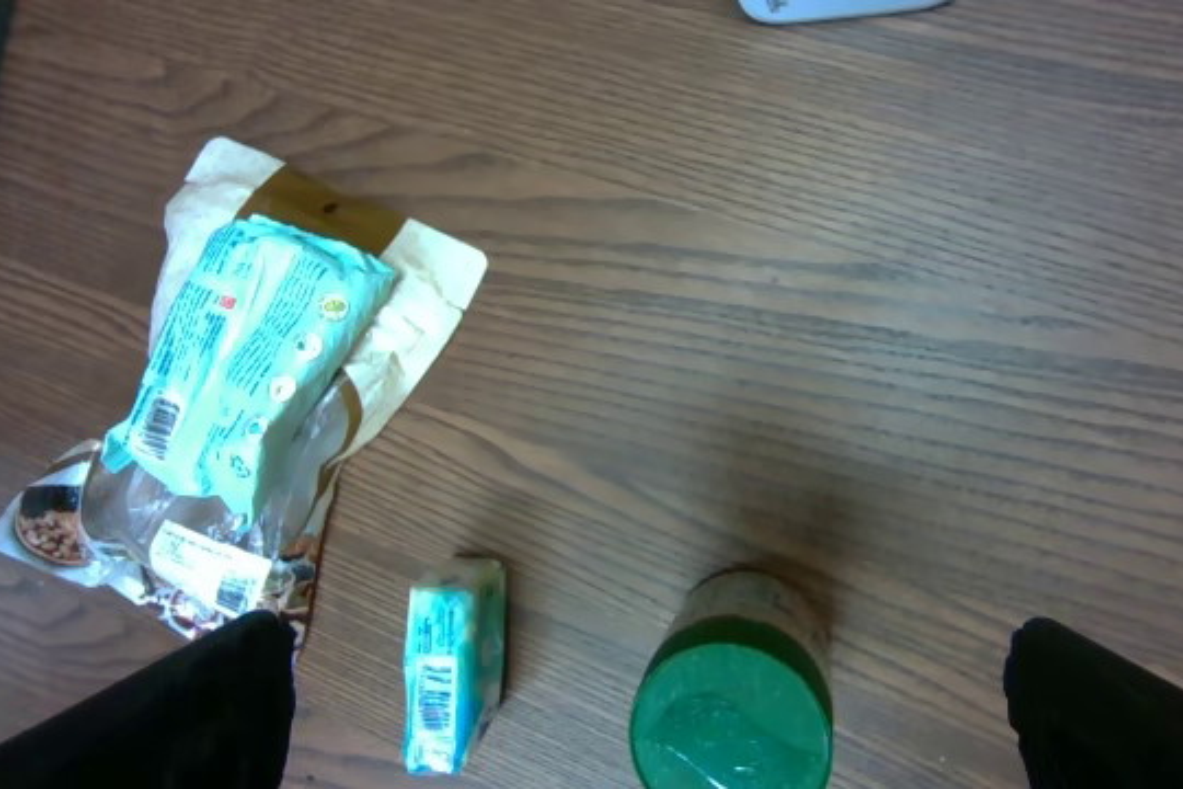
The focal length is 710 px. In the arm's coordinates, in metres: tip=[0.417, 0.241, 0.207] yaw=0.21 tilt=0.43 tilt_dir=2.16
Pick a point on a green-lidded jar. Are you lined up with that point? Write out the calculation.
Green-lidded jar: at (730, 711)
Where the gripper would land: (753, 458)
Error right in the picture: about -0.002 m
Error up in the picture: about -0.069 m
Picture right, in the arm's axes = (cos(yaw), sin(yaw)) = (cos(0.21), sin(0.21)) = (0.978, 0.208)
Picture up, in the arm's axes = (-sin(yaw), cos(yaw)) = (-0.208, 0.978)
Move = error right * picture right + error up * picture up = -0.002 * (0.978, 0.208) + (-0.069) * (-0.208, 0.978) = (0.012, -0.068) m
Target = tip + move = (0.417, 0.241) + (0.012, -0.068) = (0.429, 0.173) m
Length of the move = sqrt(0.012^2 + (-0.068)^2) = 0.069 m
Lined up (within 0.02 m)? 0.069 >= 0.02, so no
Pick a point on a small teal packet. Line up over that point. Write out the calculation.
Small teal packet: at (452, 658)
Where the gripper would land: (753, 458)
Error right in the picture: about -0.115 m
Error up in the picture: about -0.077 m
Picture right, in the arm's axes = (cos(yaw), sin(yaw)) = (cos(0.21), sin(0.21)) = (0.978, 0.208)
Picture up, in the arm's axes = (-sin(yaw), cos(yaw)) = (-0.208, 0.978)
Move = error right * picture right + error up * picture up = -0.115 * (0.978, 0.208) + (-0.077) * (-0.208, 0.978) = (-0.096, -0.099) m
Target = tip + move = (0.417, 0.241) + (-0.096, -0.099) = (0.321, 0.142) m
Length of the move = sqrt((-0.096)^2 + (-0.099)^2) = 0.138 m
Already lined up (within 0.02 m)? 0.138 >= 0.02, so no
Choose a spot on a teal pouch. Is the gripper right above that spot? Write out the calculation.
Teal pouch: at (283, 294)
Where the gripper would land: (753, 458)
Error right in the picture: about -0.193 m
Error up in the picture: about 0.068 m
Picture right, in the arm's axes = (cos(yaw), sin(yaw)) = (cos(0.21), sin(0.21)) = (0.978, 0.208)
Picture up, in the arm's axes = (-sin(yaw), cos(yaw)) = (-0.208, 0.978)
Move = error right * picture right + error up * picture up = -0.193 * (0.978, 0.208) + 0.068 * (-0.208, 0.978) = (-0.203, 0.026) m
Target = tip + move = (0.417, 0.241) + (-0.203, 0.026) = (0.214, 0.267) m
Length of the move = sqrt((-0.203)^2 + 0.026^2) = 0.205 m
Lined up (within 0.02 m)? 0.205 >= 0.02, so no
